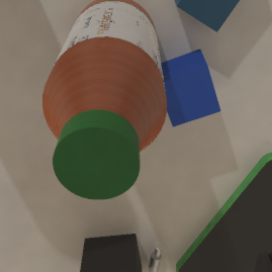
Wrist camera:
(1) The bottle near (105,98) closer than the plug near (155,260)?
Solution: yes
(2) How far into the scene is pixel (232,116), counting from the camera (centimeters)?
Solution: About 28.9 cm from the camera.
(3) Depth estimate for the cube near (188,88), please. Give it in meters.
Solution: 0.244 m from the camera.
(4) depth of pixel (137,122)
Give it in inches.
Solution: The depth is 5.9 in.
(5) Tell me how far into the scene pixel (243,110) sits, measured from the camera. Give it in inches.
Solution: About 11.3 in.
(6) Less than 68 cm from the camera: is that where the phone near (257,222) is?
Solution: yes
